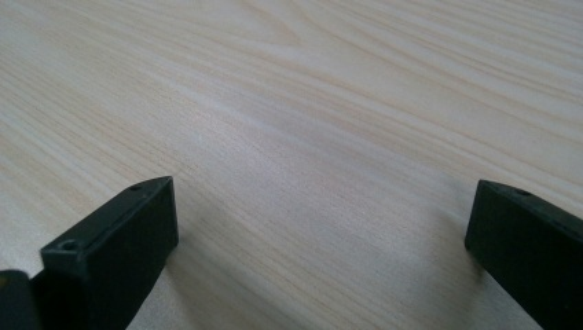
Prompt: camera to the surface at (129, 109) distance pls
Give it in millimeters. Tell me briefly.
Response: That's 123 millimetres.

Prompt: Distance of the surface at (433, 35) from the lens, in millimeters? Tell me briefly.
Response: The surface at (433, 35) sits about 143 millimetres away.

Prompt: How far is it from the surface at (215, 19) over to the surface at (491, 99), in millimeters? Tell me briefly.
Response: Roughly 132 millimetres.

